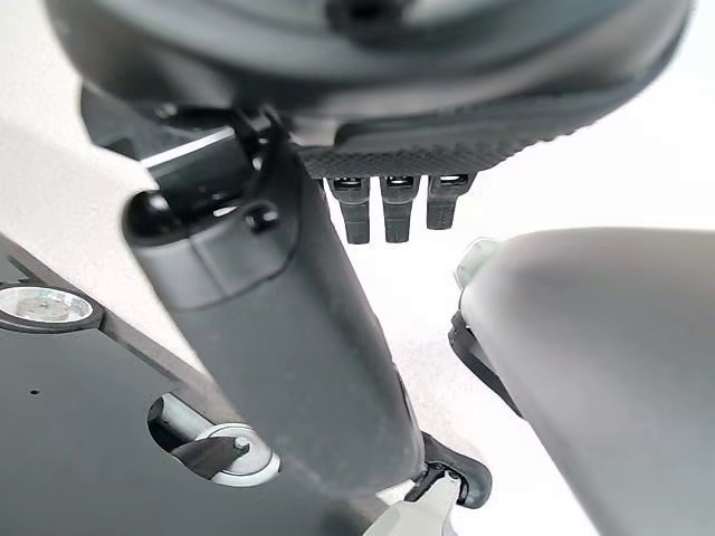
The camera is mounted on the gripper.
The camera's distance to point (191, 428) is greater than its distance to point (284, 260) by forty-seven centimetres.
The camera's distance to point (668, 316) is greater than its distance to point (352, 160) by six centimetres.
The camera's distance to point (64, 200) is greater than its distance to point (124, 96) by sixty-seven centimetres.
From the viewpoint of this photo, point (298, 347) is six centimetres away.
